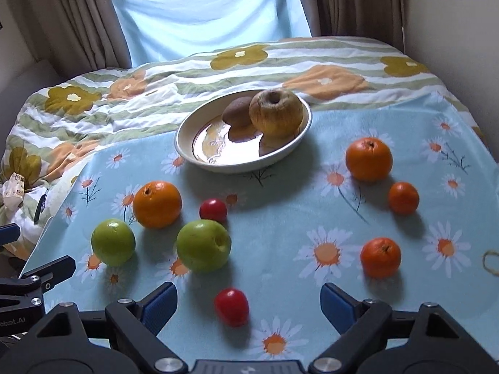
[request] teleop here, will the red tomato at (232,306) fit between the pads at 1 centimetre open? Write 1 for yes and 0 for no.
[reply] 0
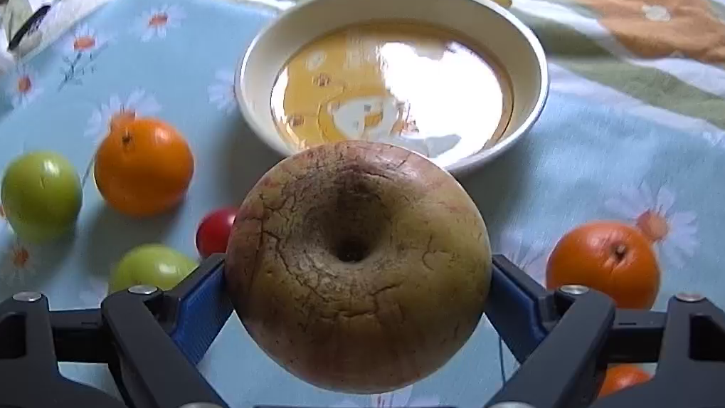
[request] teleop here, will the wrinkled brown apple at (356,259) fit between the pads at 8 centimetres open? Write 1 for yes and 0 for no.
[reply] 1
